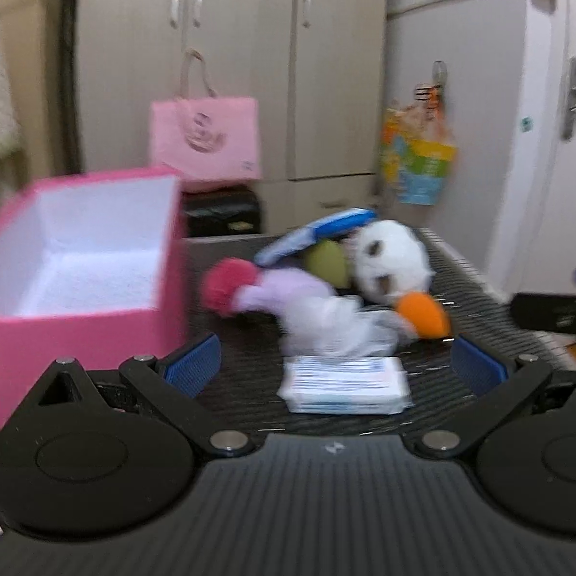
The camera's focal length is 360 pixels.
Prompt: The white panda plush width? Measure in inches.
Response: 3.0 inches.

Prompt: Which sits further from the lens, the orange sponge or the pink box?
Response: The pink box.

